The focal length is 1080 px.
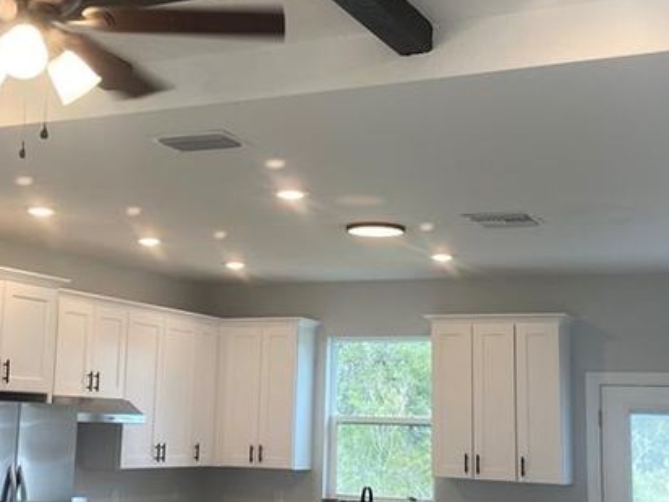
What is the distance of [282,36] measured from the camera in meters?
2.73

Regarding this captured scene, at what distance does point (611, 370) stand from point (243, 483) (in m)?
2.89

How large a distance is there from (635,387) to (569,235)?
5.89 feet

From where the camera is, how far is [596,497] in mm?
7133

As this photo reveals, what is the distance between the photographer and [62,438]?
5.70m

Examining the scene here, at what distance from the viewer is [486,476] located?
23.6 ft

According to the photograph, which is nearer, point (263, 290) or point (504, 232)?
point (504, 232)

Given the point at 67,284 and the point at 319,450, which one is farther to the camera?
the point at 319,450

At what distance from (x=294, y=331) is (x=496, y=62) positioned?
4.91m

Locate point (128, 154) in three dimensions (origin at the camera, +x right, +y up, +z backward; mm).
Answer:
(-833, 391, -4345)

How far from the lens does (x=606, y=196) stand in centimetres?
485

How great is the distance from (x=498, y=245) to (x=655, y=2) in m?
3.21

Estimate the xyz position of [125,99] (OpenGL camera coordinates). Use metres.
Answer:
(-0.74, 0.53, -3.78)

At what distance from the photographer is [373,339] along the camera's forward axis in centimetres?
806

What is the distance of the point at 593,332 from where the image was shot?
7.32 meters

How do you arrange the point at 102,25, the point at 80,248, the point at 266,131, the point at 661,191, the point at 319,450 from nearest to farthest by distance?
the point at 102,25 < the point at 266,131 < the point at 661,191 < the point at 80,248 < the point at 319,450

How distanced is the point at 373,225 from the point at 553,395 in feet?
7.10

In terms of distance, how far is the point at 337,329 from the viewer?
26.8 ft

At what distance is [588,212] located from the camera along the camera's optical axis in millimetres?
5214

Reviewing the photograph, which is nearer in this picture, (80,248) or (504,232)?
(504,232)

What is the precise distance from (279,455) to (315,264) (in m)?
1.54

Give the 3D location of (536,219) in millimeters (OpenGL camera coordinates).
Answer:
(1006, 158, -5415)

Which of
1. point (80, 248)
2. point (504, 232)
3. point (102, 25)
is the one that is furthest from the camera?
point (80, 248)
